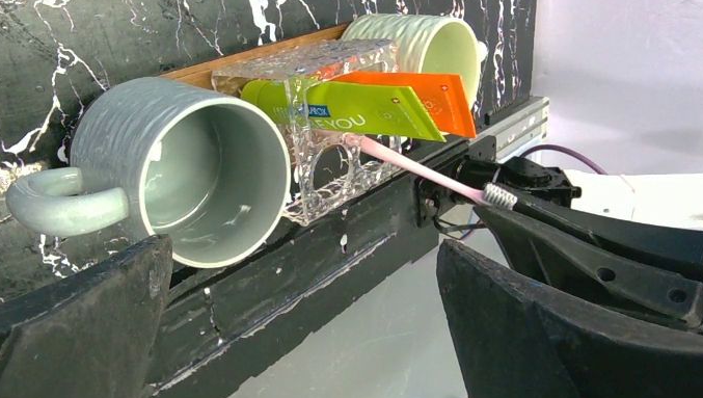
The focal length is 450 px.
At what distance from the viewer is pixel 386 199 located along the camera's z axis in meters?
0.534

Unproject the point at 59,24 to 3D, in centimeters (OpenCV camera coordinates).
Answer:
(-17.2, -10.3, 24.6)

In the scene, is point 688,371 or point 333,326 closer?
point 688,371

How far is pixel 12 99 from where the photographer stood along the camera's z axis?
0.237m

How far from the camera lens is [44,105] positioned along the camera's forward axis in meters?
0.249

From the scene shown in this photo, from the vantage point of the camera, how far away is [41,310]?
7.9 centimetres

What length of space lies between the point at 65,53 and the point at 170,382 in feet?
0.871

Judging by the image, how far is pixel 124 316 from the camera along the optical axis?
4.18 inches

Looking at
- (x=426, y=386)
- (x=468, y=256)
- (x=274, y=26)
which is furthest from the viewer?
(x=426, y=386)

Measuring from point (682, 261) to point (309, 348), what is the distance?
34.7cm

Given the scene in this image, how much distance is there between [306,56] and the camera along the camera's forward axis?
0.293m

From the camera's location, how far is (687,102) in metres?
0.679

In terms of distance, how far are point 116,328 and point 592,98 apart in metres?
0.814

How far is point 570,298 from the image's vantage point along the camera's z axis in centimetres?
9.6

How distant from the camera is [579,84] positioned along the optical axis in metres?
0.760

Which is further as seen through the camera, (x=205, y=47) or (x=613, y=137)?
(x=613, y=137)

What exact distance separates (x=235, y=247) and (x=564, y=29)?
696 mm

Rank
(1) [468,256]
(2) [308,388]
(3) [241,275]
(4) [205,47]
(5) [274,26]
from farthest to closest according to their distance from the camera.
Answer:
(2) [308,388]
(3) [241,275]
(5) [274,26]
(4) [205,47]
(1) [468,256]

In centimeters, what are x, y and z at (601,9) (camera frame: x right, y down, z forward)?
(37.0, -28.1, 69.2)

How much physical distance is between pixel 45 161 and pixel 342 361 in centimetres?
39.9

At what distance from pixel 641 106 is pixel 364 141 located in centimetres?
59.9

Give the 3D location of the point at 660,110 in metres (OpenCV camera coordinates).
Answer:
(0.458, -0.132, 0.705)

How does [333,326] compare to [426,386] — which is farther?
[426,386]
